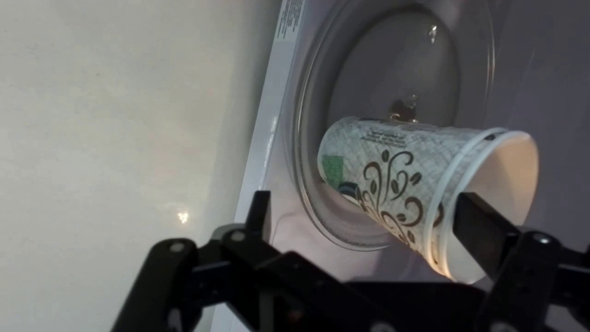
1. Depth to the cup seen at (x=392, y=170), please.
Depth: 0.198 metres.
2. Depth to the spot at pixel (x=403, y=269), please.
Depth: 0.412 metres.
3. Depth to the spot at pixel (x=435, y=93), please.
Depth: 0.339 metres.
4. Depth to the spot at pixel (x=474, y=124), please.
Depth: 0.389 metres.
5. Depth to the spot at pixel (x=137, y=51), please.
Depth: 0.226 metres.
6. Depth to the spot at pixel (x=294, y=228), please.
Depth: 0.296 metres.
